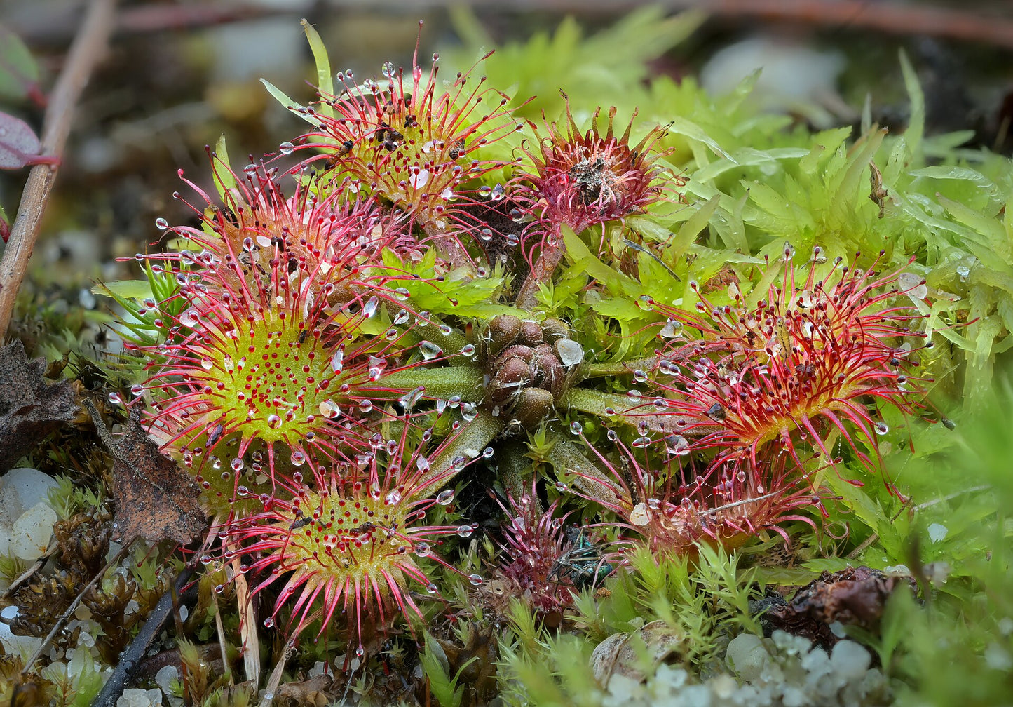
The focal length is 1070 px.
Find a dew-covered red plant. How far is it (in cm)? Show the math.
Position in the image: (495, 360)
Opposite edges: (125, 323), (915, 378)
Span in the image = sqrt((915 - 125)^2 + (378 - 323)^2) = 792 px
Actual span ≈ 4.2 cm
Distance = focal length * actual span / span in the image = 1070 * 4.2 / 792 = 5.7 cm
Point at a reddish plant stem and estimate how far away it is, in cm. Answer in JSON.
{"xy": [539, 276], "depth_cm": 6.1}
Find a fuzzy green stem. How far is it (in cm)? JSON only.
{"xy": [439, 382], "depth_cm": 5.7}
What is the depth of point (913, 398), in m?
0.056
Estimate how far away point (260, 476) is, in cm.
5.5
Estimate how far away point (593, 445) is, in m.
0.059
